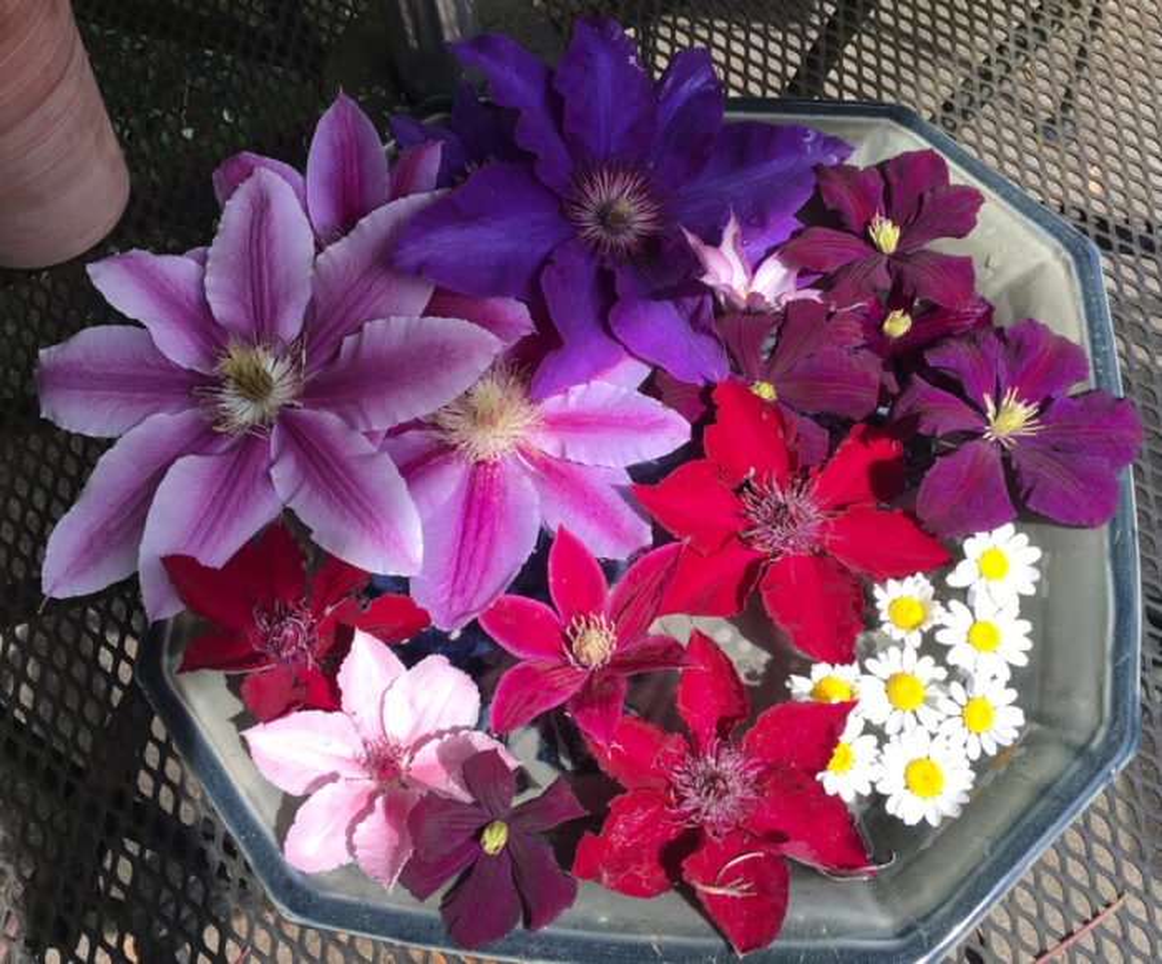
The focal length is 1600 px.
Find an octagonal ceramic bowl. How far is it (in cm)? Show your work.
Location: (917, 856)
Opposite edges: (311, 923), (1124, 491)
Apparent span = √((1124 - 311)² + (923 - 491)²) = 921 px
True span ≈ 28.0 cm
Distance from the camera = focal length · true span / apparent span = 1600 · 28.0 / 921 = 48.6 cm
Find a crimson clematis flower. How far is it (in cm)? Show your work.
Location: (722, 803)
Opposite edges: (613, 890), (852, 704)
Apparent span = √((852 - 613)² + (890 - 704)²) = 303 px
True span ≈ 9.0 cm
Distance from the camera = focal length · true span / apparent span = 1600 · 9.0 / 303 = 47.5 cm
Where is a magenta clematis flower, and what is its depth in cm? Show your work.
Location: (249, 397)
Opposite edges: (43, 566), (429, 201)
Apparent span = √((429 - 43)² + (566 - 201)²) = 531 px
True span ≈ 15.2 cm
Distance from the camera = focal length · true span / apparent span = 1600 · 15.2 / 531 = 45.8 cm
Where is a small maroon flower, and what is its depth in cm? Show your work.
Location: (283, 621)
Opposite edges: (183, 601), (419, 631)
Apparent span = √((419 - 183)² + (631 - 601)²) = 238 px
True span ≈ 7.1 cm
Distance from the camera = focal length · true span / apparent span = 1600 · 7.1 / 238 = 47.7 cm
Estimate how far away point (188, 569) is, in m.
0.44
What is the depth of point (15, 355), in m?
0.59
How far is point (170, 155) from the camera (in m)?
0.62
